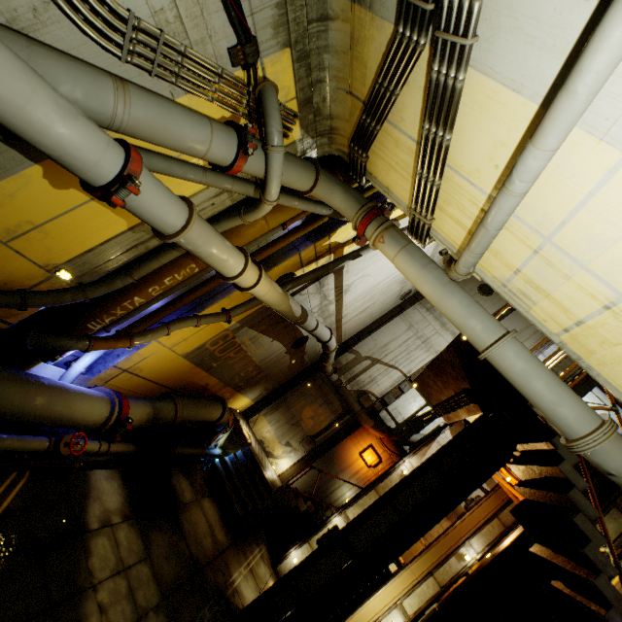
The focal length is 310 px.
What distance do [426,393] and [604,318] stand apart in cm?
952

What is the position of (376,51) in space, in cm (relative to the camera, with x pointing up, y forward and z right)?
(325, 390, 82)

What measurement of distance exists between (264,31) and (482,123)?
9.47 feet

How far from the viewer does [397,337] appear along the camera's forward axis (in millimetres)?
16750

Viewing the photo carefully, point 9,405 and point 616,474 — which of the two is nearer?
point 616,474

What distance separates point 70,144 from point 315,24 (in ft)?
11.5

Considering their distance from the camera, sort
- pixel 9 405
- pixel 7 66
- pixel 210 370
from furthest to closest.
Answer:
1. pixel 210 370
2. pixel 9 405
3. pixel 7 66

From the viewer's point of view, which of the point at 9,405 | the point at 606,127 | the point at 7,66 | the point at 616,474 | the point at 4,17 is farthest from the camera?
the point at 9,405

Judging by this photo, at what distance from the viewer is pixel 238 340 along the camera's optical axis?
9656 mm

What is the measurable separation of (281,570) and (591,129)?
13.8 m

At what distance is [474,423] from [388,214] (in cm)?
656

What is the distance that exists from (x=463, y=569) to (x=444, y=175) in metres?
12.6

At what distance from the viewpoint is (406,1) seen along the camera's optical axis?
123 inches

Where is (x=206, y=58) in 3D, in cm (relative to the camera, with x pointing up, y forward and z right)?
(300, 370, -124)

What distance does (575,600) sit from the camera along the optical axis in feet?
19.1

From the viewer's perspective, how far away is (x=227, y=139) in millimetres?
3920

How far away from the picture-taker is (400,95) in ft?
13.0

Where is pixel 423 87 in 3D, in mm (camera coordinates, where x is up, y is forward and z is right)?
(2598, 3623, 1308)

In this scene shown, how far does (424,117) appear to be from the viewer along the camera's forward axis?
12.0 ft

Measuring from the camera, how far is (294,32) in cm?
408

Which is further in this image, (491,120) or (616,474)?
(616,474)

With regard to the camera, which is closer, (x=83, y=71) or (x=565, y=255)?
(x=83, y=71)

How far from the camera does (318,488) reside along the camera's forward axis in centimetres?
1408
